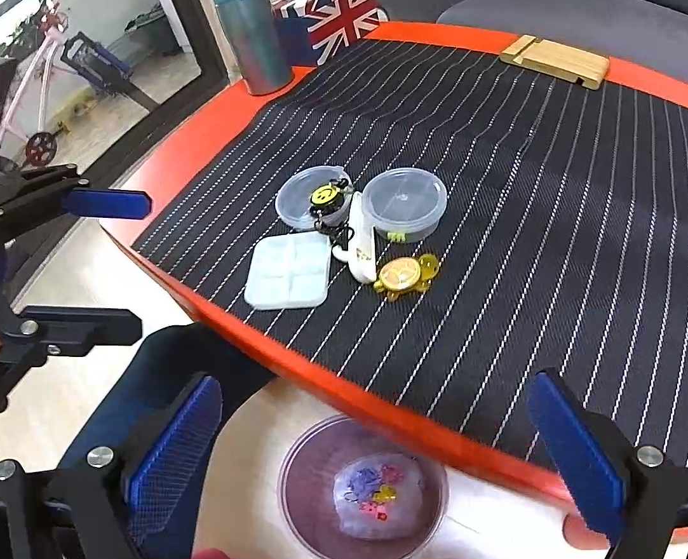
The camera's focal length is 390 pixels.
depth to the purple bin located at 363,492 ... 57.3 cm
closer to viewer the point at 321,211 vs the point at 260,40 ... the point at 321,211
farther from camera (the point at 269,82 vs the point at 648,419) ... the point at 269,82
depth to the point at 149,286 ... 103.5 cm
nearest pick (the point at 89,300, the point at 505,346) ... the point at 505,346
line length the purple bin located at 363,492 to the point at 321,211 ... 50.0 cm
